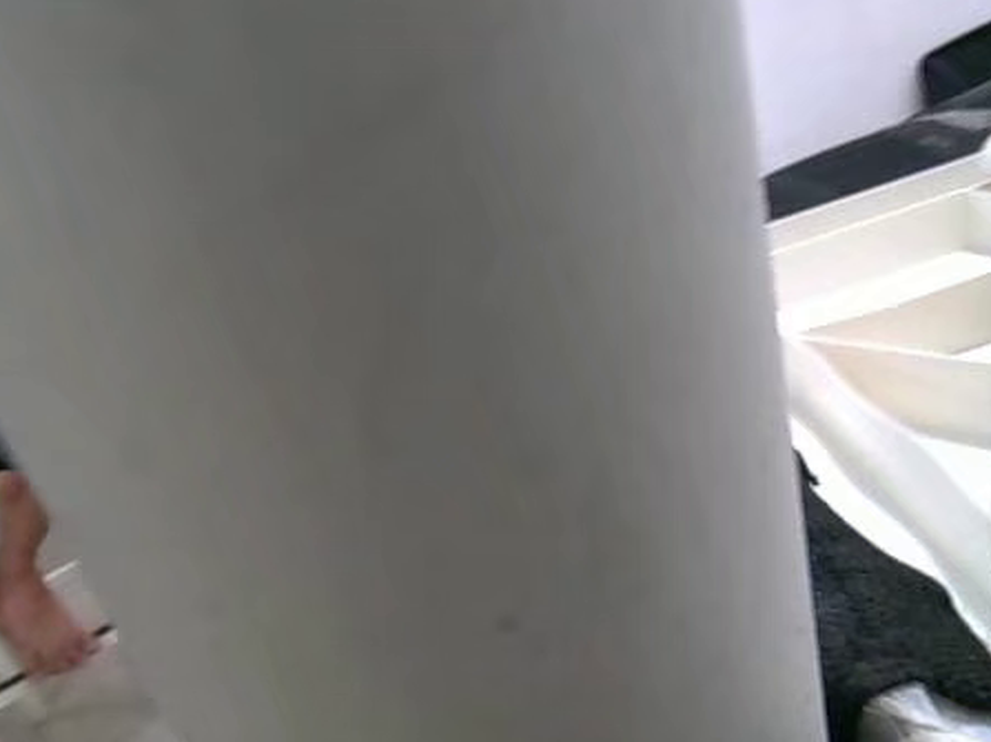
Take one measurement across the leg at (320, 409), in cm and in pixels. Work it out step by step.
Actual size ~ 5.0 cm
Opposite edges: (9, 446), (782, 356)
Apparent size = sqrt((782 - 9)**2 + (446 - 356)**2) = 778 px
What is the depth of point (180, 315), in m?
0.046
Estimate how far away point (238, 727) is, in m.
0.061
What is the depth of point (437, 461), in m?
0.050
